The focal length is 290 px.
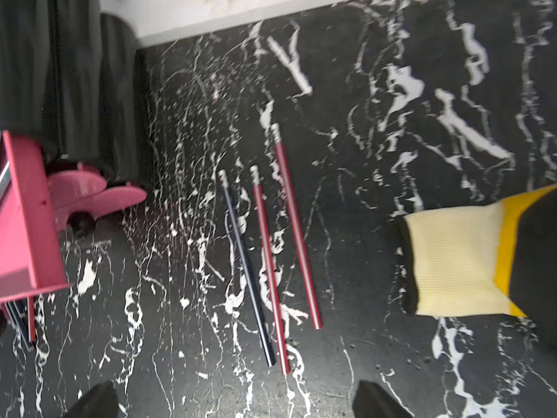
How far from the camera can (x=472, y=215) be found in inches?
9.47

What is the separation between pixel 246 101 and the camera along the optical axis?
32.3 centimetres

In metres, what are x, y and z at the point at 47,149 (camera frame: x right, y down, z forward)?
(-0.179, -0.043, 0.204)

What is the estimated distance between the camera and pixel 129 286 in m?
0.32

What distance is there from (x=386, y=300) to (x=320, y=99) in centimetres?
18.4

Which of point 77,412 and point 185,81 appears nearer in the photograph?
point 77,412

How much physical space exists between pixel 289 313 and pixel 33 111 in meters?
0.26

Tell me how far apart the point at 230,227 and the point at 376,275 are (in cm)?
14.4

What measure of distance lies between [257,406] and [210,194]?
20.5 cm

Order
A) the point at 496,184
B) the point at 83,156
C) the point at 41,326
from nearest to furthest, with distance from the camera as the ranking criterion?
the point at 83,156 < the point at 496,184 < the point at 41,326

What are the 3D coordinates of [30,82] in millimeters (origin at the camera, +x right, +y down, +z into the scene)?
(-186, -89, 200)

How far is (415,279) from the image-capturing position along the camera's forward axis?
24.0 cm

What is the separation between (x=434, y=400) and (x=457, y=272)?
0.10m

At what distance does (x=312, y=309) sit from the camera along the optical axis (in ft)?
0.86

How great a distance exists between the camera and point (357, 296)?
26.2cm

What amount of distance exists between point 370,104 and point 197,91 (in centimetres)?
19.1

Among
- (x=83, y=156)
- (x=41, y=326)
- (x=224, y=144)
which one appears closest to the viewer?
(x=83, y=156)

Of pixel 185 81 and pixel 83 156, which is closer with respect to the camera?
pixel 83 156

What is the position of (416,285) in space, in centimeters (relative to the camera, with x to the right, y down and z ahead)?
(10.4, 5.6, 23.9)

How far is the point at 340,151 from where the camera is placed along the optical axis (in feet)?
0.95

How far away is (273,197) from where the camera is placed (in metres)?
0.30

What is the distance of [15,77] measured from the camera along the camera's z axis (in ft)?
0.63

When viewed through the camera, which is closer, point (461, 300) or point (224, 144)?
point (461, 300)
